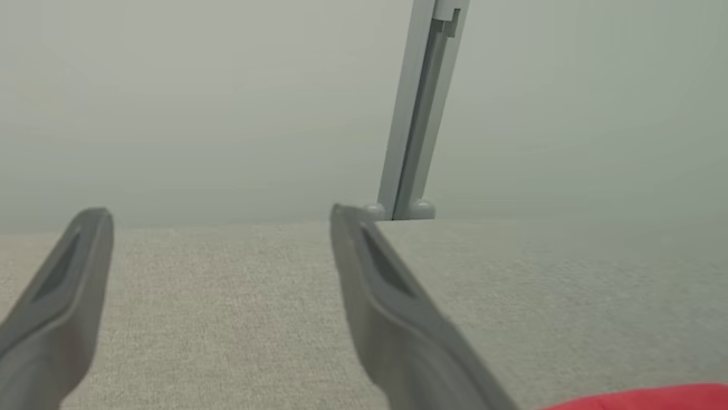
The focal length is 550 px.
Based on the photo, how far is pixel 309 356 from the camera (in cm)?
29.6

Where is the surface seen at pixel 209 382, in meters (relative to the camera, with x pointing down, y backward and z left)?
(0.089, -0.266, 0.076)

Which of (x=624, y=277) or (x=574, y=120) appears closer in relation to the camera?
(x=624, y=277)

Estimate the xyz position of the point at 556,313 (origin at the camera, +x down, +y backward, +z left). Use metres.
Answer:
(0.067, -0.374, -0.116)

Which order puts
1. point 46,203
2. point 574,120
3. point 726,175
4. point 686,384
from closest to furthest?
point 686,384
point 46,203
point 574,120
point 726,175

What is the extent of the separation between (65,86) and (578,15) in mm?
663

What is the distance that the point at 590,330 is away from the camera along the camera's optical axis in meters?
0.365

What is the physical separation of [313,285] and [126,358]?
13.1cm

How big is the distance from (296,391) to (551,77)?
66.6 cm

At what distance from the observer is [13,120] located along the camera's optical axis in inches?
22.00

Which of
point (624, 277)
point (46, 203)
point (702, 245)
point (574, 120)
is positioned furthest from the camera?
point (574, 120)

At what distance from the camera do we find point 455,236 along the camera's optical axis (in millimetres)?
465

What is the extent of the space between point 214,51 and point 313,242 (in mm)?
326

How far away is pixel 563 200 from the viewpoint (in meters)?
0.917

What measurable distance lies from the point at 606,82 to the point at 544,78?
100mm

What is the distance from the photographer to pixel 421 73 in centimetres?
75.2

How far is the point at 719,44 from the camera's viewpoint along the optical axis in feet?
2.900

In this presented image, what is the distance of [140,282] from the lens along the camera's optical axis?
332 mm

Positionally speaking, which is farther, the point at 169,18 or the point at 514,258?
the point at 169,18

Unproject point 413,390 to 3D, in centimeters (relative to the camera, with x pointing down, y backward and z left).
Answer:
(2.4, -7.6, -0.6)

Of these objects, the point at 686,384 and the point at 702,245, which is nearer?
the point at 686,384

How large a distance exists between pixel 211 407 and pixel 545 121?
70.5 cm

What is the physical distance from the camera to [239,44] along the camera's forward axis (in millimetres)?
630
